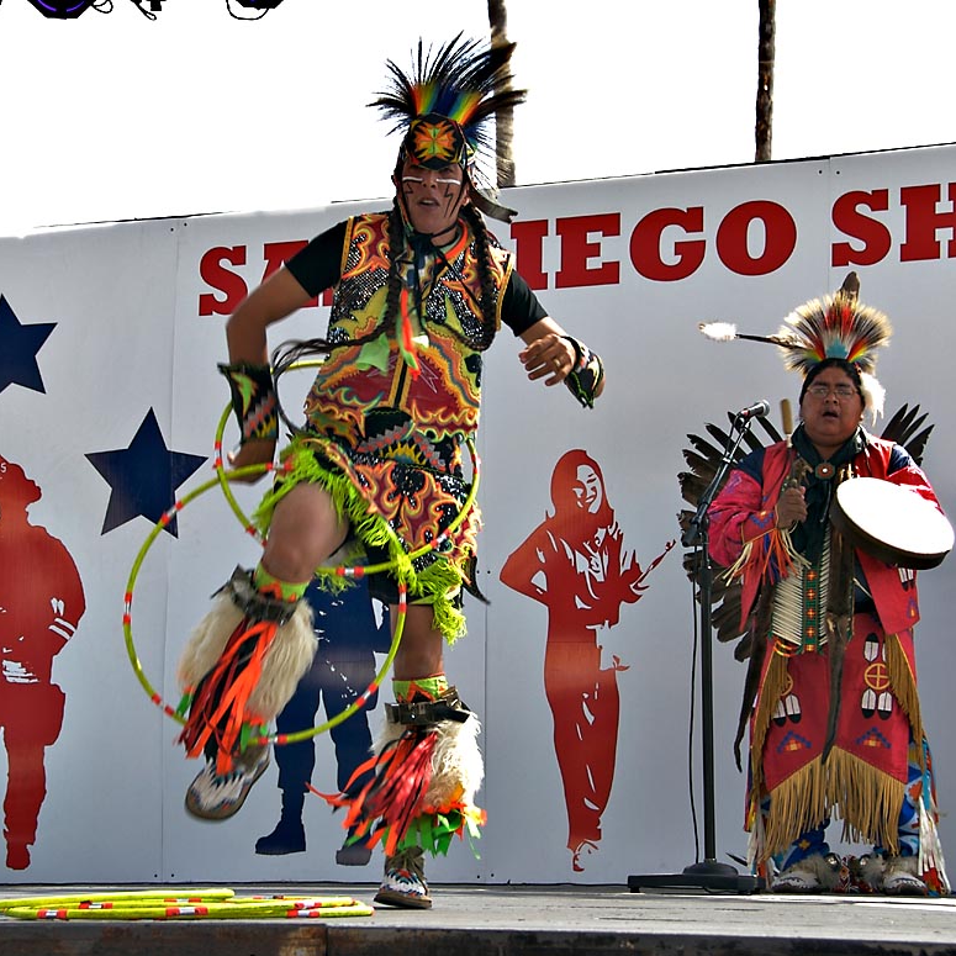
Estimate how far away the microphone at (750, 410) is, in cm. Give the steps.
Opposite edges: (735, 416), (770, 406)
Real size across the line of sight ≈ 12.6 cm
Size in pixels = sqrt((770 - 735)^2 + (416 - 406)^2) = 36 px
Focal length ≈ 1870 px
Depth = focal length * real size / size in pixels = 1870 * 12.6 / 36 = 654.5 cm
